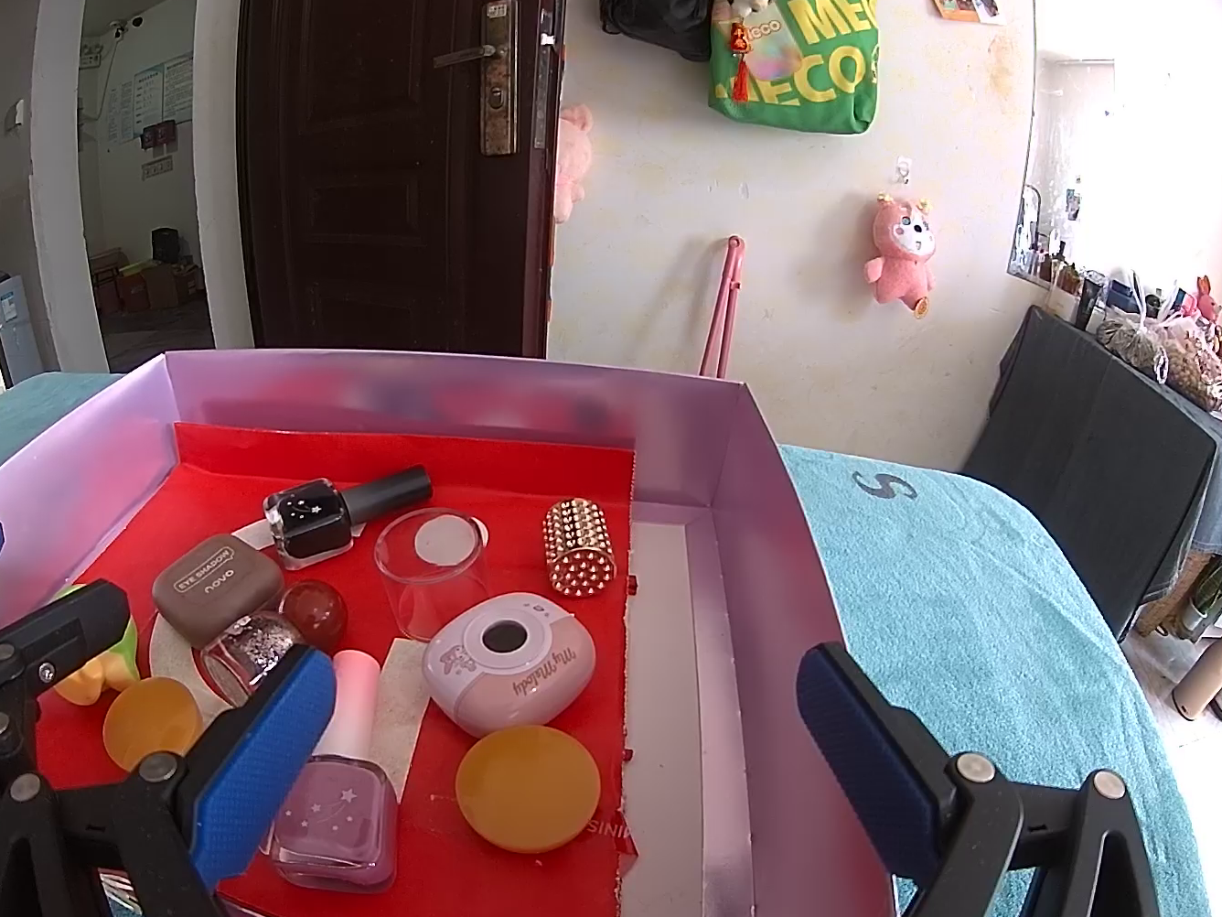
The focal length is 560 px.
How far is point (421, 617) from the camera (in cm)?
19.6
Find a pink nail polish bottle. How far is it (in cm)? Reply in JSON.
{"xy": [331, 837], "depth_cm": 11.1}
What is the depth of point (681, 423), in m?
0.24
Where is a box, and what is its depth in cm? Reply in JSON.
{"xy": [757, 891], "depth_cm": 11.8}
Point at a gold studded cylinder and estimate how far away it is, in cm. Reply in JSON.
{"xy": [574, 532], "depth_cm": 20.8}
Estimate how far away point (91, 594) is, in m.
0.10
